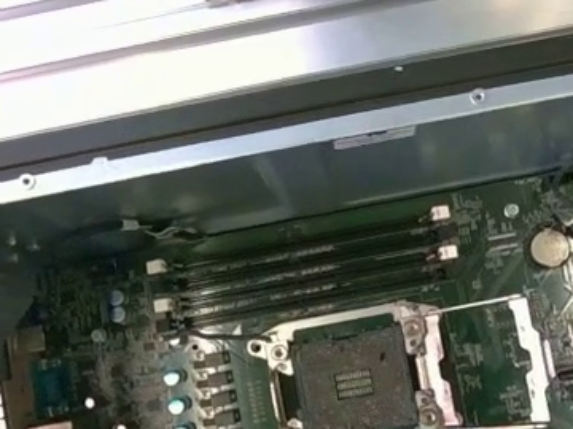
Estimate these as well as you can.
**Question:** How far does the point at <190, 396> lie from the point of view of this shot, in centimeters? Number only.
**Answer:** 32.9

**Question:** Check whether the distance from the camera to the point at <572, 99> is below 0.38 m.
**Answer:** yes

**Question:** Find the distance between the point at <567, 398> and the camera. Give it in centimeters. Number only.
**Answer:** 30.4

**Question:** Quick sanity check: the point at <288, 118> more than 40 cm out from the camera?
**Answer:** no

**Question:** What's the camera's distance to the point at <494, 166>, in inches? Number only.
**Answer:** 12.0

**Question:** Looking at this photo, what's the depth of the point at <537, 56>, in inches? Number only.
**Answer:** 7.4

